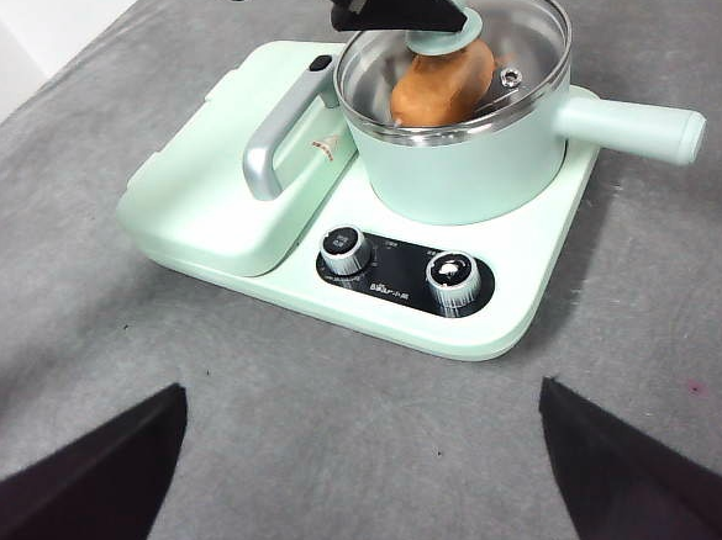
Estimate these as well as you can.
What distance is the matt orange-brown potato near [439, 86] from the camera at?
[A] 0.19m
[B] 0.37m
[C] 1.45m
[D] 0.73m
=> [B] 0.37m
What is the distance between the camera and pixel [610, 518]?
[A] 0.09m
[B] 0.46m
[C] 0.16m
[D] 0.27m
=> [A] 0.09m
How far off is pixel [627, 206] from whoever took this picture?
[A] 1.22m
[B] 0.73m
[C] 0.26m
[D] 0.44m
=> [D] 0.44m
Out of pixel [568, 486] and pixel [237, 281], which one is the farther away?
[A] pixel [568, 486]
[B] pixel [237, 281]
=> [B] pixel [237, 281]
Camera-wise, pixel [676, 17] or pixel [109, 109], which is closer?
[A] pixel [109, 109]
[B] pixel [676, 17]
=> [B] pixel [676, 17]
What is the depth value of pixel [141, 133]?
[A] 0.70m
[B] 0.48m
=> [A] 0.70m
